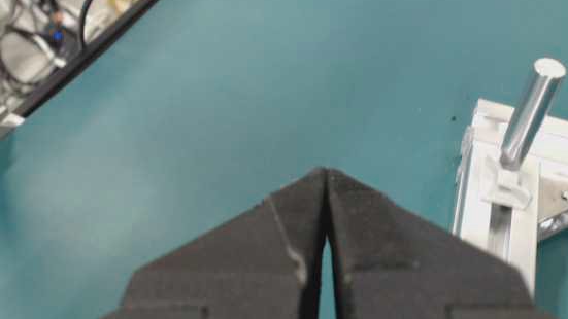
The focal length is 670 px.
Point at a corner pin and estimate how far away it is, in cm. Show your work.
Position in the image: (531, 116)
Edges: (516, 107), (543, 120)
Size in the image = sqrt((543 - 516)^2 + (120 - 107)^2) = 30 px
Real size: about 1.1 cm
Distance from the camera = focal length * real size / size in the image = 670 * 1.1 / 30 = 24.6 cm
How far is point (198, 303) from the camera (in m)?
0.079
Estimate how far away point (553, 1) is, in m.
0.420
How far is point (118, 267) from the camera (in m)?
0.264
